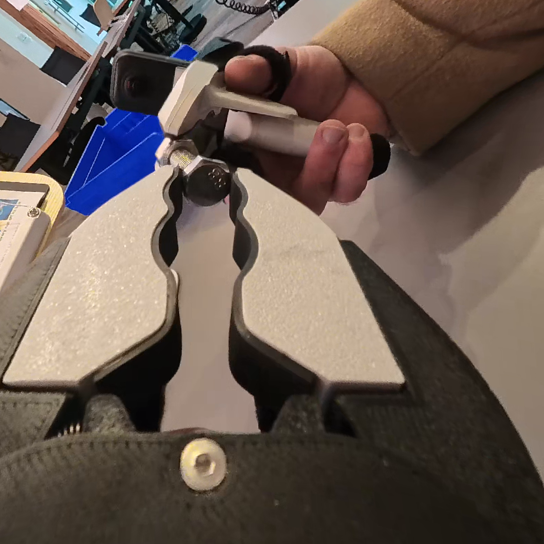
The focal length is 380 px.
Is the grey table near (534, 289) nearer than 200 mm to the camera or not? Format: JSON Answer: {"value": false}
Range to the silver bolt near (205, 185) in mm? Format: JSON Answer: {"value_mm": 123}
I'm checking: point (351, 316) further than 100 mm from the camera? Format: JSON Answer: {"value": false}
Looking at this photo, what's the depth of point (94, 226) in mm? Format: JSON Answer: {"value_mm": 90}
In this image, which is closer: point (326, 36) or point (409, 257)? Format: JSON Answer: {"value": "point (326, 36)"}
